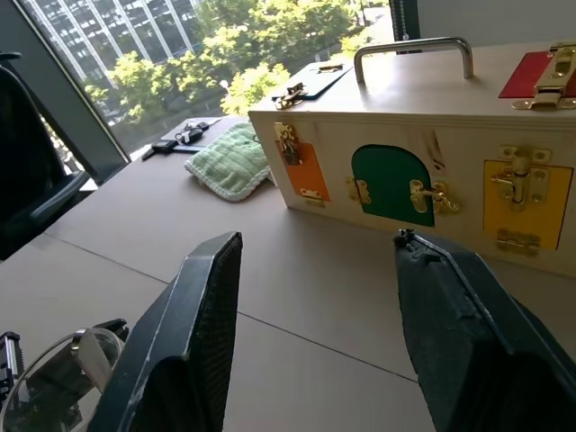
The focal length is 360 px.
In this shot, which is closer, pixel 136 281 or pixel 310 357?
pixel 310 357

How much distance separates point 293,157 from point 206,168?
22.6 cm

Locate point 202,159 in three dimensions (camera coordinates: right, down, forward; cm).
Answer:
(-12.3, -9.1, 54.9)

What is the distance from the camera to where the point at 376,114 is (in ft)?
0.880

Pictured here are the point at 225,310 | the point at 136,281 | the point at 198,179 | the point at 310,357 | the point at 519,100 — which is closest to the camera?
the point at 225,310

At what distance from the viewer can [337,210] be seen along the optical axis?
36.7cm

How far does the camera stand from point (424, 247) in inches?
3.25

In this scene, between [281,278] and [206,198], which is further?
[206,198]

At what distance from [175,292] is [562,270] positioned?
0.945 ft

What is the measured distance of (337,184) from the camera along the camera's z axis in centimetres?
34.1

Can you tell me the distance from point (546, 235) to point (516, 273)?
38 millimetres

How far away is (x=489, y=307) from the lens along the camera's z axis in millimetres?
62

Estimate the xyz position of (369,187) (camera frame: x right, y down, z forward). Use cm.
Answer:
(7.6, -2.8, 31.8)

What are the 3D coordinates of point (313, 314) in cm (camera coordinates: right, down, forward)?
(2.6, 8.2, 31.1)

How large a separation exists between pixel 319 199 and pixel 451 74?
163 millimetres

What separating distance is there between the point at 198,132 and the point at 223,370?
0.675m

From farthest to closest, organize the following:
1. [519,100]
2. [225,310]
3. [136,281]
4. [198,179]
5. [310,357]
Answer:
[198,179] > [136,281] > [310,357] > [519,100] > [225,310]

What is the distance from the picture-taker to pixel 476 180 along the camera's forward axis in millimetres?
250

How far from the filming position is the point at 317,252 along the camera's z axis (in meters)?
0.361

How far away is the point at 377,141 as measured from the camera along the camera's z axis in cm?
28.3

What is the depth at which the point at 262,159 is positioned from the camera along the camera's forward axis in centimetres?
48.5

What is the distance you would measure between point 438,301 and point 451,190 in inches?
8.83

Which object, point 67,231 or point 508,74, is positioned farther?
point 67,231
